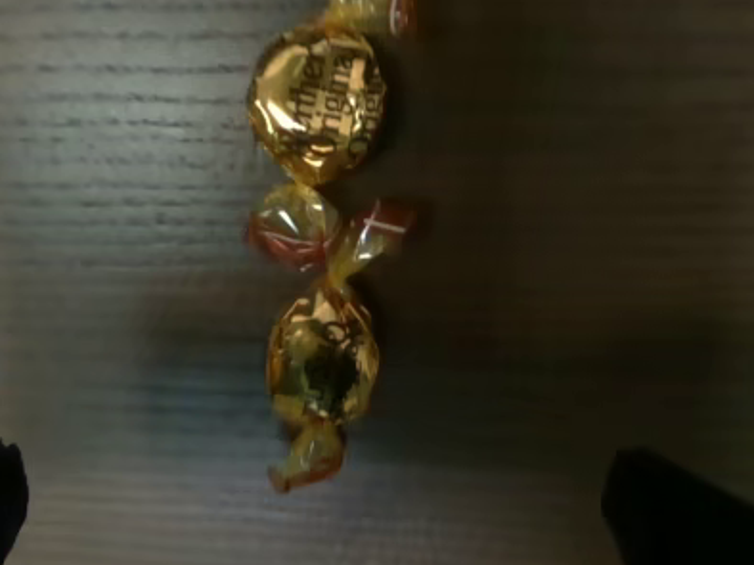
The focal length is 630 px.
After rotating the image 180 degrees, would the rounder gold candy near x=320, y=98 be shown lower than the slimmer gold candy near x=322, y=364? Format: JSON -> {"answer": "yes"}
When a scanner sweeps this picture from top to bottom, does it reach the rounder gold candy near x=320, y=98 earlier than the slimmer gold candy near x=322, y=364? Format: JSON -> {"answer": "yes"}
